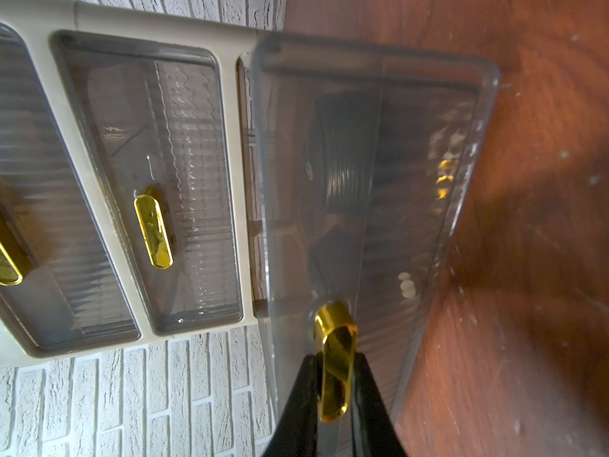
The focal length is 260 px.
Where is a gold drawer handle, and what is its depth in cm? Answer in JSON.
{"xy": [148, 203], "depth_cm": 17.3}
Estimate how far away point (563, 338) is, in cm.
6.9
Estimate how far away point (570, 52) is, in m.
0.06
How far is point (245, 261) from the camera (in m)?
0.21
